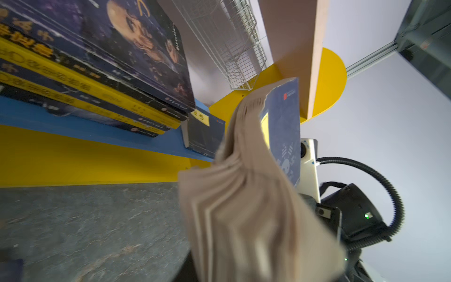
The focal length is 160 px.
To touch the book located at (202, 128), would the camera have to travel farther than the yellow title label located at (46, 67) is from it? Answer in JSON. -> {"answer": "yes"}
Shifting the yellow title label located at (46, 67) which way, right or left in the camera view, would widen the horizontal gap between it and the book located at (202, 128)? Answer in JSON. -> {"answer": "left"}
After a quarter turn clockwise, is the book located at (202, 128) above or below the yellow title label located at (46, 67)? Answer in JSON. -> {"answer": "below"}
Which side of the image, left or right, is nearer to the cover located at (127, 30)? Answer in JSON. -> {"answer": "left"}
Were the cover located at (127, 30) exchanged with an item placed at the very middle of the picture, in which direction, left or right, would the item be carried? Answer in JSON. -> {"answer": "left"}
